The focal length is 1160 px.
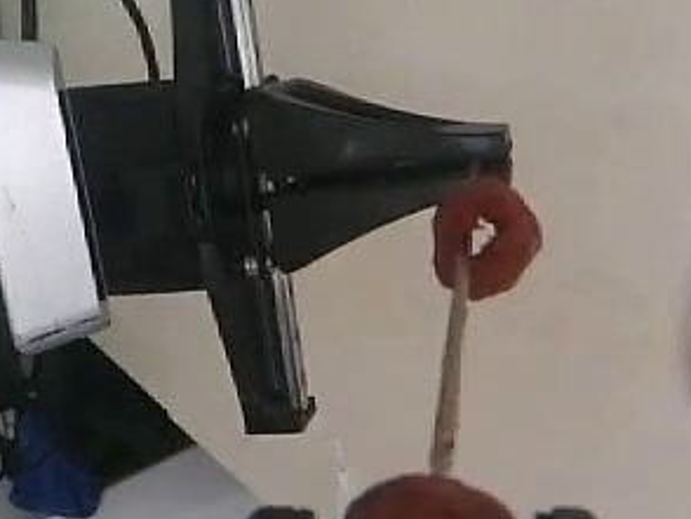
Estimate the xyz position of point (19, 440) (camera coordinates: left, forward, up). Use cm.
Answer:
(35.1, 128.4, -19.6)

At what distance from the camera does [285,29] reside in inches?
27.30

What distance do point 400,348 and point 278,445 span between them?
179mm

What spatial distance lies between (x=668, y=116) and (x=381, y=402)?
0.262 metres

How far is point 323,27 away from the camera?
25.54 inches

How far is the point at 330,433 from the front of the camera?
2.233ft

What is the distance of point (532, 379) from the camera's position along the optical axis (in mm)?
501

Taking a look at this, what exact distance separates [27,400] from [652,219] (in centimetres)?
95.0

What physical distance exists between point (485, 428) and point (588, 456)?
0.244 feet

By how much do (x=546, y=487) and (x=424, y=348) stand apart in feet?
0.357

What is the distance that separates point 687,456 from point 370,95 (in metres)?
0.272

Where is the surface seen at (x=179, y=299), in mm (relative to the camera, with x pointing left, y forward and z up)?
(126, 893, -31)

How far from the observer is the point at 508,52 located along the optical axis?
500 mm

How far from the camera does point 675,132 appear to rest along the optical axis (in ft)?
1.354

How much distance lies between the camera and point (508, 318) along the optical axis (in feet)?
1.684

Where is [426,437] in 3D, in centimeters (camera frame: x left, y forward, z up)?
(-4.1, 58.4, -9.1)

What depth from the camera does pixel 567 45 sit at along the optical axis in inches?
18.29

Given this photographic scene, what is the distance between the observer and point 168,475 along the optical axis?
4.692 ft
